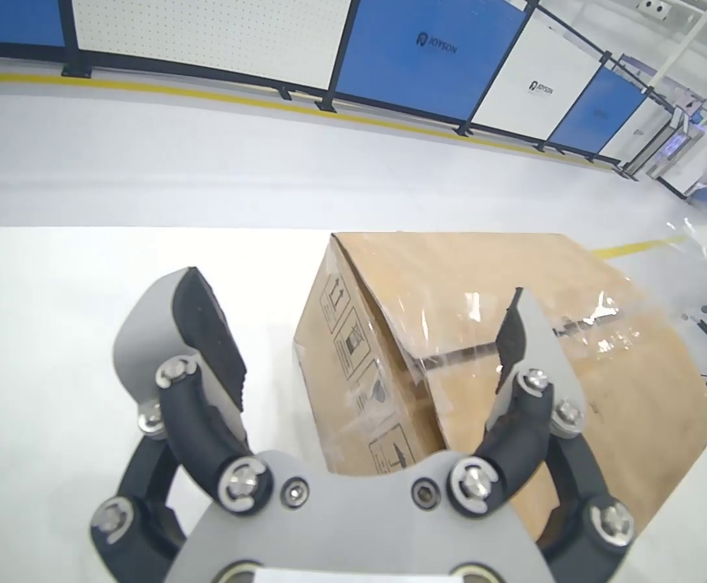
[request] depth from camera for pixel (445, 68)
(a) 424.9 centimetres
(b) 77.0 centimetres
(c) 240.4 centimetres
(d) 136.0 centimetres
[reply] c
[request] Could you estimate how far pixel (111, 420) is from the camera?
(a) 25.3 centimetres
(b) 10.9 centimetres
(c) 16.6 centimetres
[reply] a
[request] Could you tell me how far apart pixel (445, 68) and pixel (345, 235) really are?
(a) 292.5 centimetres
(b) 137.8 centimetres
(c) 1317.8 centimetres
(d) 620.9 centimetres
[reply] a
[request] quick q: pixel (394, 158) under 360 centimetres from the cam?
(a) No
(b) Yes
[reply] b
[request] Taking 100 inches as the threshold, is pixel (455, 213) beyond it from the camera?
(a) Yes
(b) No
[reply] b
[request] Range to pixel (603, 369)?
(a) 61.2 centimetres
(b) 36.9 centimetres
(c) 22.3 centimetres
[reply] c
